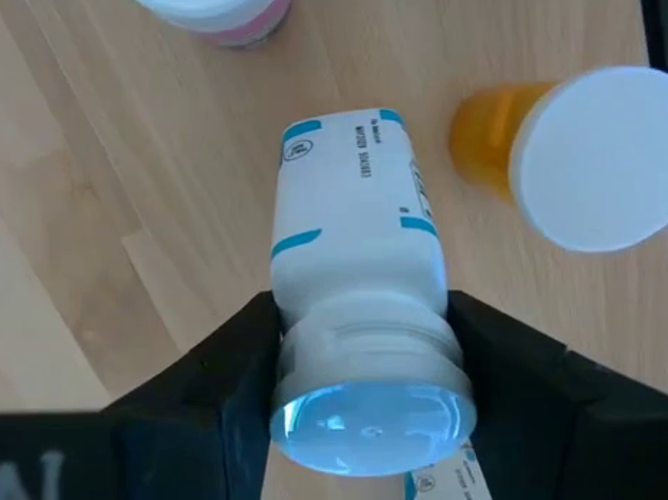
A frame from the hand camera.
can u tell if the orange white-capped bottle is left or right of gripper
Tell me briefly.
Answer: Right, no doubt.
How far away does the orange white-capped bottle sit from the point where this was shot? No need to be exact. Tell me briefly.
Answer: Looks like 11 centimetres.
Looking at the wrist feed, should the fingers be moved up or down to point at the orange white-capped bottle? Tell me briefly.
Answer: Up.
